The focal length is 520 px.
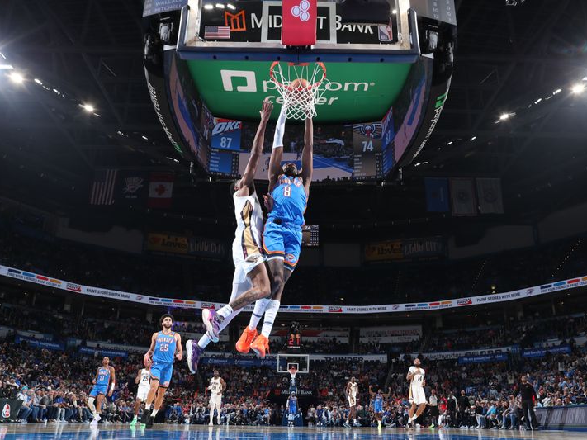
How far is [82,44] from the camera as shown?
16661mm

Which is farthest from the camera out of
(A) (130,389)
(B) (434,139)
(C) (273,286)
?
(A) (130,389)

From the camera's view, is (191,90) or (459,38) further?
(459,38)

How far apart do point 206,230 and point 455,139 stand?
862 inches

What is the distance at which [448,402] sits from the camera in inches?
988

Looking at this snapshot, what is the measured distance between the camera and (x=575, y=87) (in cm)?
1878

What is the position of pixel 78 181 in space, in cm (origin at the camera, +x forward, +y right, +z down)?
(3219, -1330, -240)

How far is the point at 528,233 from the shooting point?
35.9 meters

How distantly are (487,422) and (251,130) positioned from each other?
16984 millimetres

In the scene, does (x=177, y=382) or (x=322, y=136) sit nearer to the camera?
(x=322, y=136)

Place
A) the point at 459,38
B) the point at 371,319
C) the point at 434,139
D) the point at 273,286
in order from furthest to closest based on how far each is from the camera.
the point at 371,319, the point at 434,139, the point at 459,38, the point at 273,286

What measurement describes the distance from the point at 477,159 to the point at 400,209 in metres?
10.4

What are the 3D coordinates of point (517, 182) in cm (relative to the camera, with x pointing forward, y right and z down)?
(3082, 1341, -228)

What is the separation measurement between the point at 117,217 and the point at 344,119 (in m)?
27.9

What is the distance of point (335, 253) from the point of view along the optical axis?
41.1 metres

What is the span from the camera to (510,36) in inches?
651

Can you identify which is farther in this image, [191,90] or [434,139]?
[434,139]

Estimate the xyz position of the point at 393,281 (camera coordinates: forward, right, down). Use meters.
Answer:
(39.22, 7.60, 4.65)

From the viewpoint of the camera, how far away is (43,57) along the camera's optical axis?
19.7m

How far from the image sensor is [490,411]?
21.2 m

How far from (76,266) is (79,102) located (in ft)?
54.1

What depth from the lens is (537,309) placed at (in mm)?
34989

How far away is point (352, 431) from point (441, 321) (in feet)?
83.4
